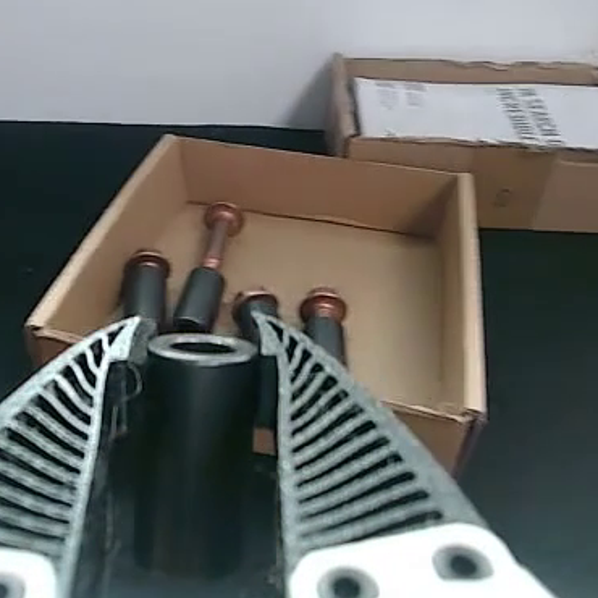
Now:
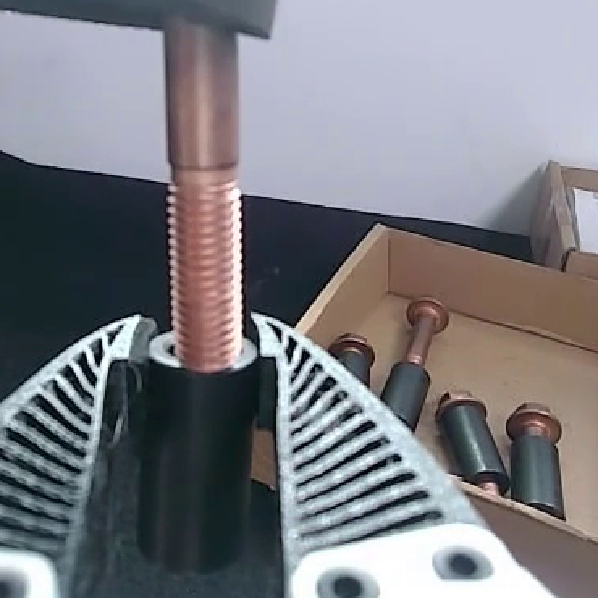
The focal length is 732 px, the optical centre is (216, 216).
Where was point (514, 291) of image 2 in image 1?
[303, 183]
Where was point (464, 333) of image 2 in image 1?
[258, 231]
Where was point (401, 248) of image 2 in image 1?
[194, 156]
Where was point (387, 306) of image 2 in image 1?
[185, 216]
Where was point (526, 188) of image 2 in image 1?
[317, 83]
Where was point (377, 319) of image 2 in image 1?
[174, 230]
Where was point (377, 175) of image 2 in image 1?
[173, 85]
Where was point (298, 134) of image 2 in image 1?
[86, 50]
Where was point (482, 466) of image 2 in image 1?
hidden
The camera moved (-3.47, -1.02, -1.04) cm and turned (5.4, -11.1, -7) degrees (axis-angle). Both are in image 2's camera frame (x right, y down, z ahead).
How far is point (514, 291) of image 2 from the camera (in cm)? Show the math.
Match in image 1: (303, 183)
Lens distortion: small
Without the rotation = (303, 183) rotated by (-5.4, 11.1, 7) degrees = (451, 272)
Disparity in x = 451 − 514 = -63 px
Pixels from centre = 451 − 216 = 235 px
Depth = (focal length × move right − pixels from centre × move ahead) ÷ disparity = (732 × (-3.47) − 235 × (-1.04)) ÷ (-63) = (-2540.04 − (-244.4)) ÷ (-63) = -2295.64 ÷ (-63) = 36.4 cm
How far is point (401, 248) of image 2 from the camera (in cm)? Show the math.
Match in image 1: (194, 156)
Lens distortion: small
Without the rotation = (194, 156) rotated by (-5.4, 11.1, 7) degrees = (340, 231)
Disparity in x = 340 − 401 = -61 px
Pixels from centre = 340 − 216 = 124 px
Depth = (focal length × move right − pixels from centre × move ahead) ÷ disparity = (732 × (-3.47) − 124 × (-1.04)) ÷ (-61) = (-2540.04 − (-128.96)) ÷ (-61) = -2411.08 ÷ (-61) = 39.5 cm
